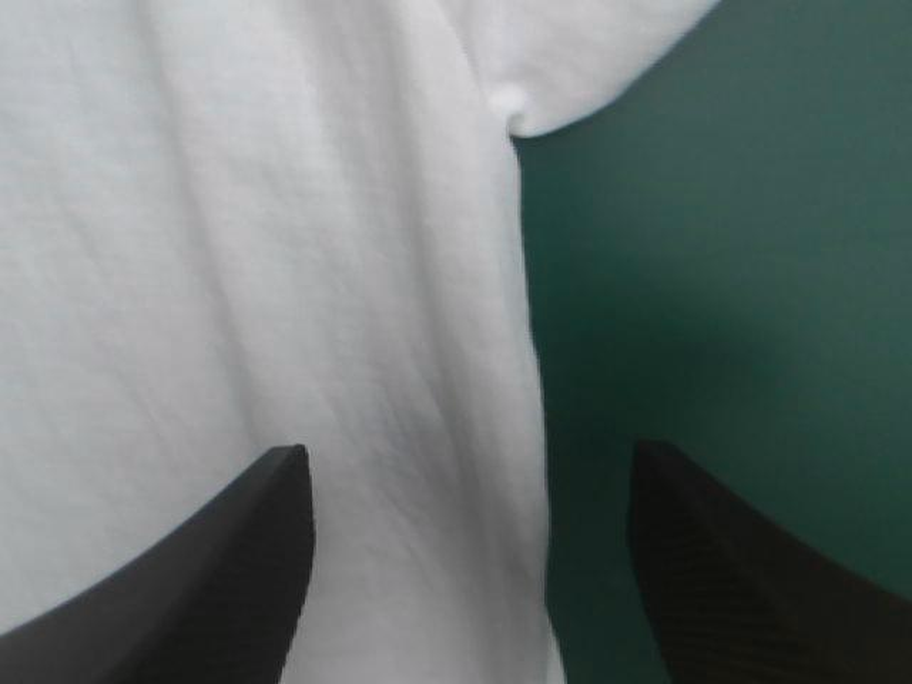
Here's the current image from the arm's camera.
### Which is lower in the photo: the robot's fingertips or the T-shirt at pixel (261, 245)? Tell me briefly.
The robot's fingertips are lower in the photo.

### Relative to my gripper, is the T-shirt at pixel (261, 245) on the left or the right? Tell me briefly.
It's left for the T-shirt at pixel (261, 245).

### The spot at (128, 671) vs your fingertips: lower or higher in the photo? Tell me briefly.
The spot at (128, 671) is lower in the photo.

